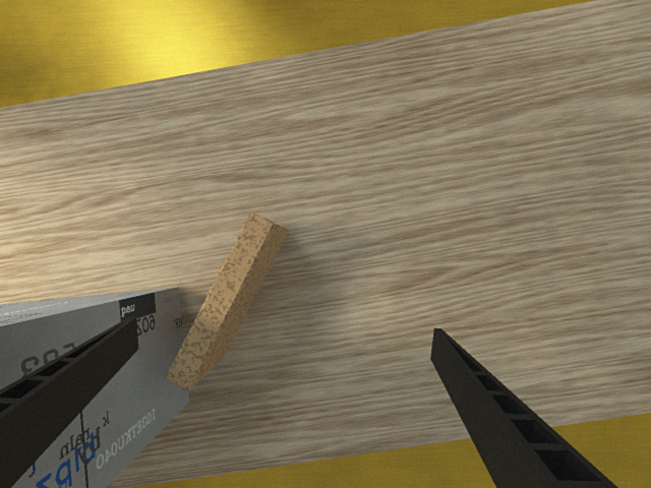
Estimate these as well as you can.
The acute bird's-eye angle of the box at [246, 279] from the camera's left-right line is 63 degrees.
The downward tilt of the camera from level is 88 degrees.
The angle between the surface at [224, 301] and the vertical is 90 degrees.
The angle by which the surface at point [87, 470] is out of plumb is 0 degrees.
